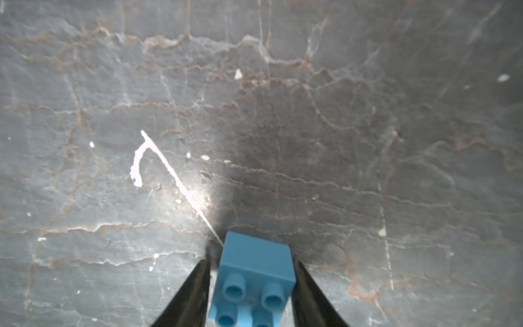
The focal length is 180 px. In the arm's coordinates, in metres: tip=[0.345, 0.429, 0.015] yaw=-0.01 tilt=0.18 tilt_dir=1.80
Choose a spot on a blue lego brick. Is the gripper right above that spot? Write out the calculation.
Blue lego brick: at (255, 272)
Where the gripper would land: (252, 268)
Error right in the image ≈ 0.002 m
Error up in the image ≈ 0.013 m, ignoring height (the point only appears below the landing spot because of the viewpoint)
Image right, in the arm's axes = (cos(yaw), sin(yaw)) = (cos(-0.01), sin(-0.01)) = (1.000, -0.010)
Image up, in the arm's axes = (-sin(yaw), cos(yaw)) = (0.010, 1.000)
Move = error right × image right + error up × image up = 0.002 × (1.000, -0.010) + 0.013 × (0.010, 1.000) = (0.002, 0.013) m
Target = tip + move = (0.345, 0.429) + (0.002, 0.013) = (0.347, 0.442) m
Distance to move = √(0.002² + 0.013²) = 0.013 m
Lined up (within 0.02 m)? 0.013 < 0.02, so yes
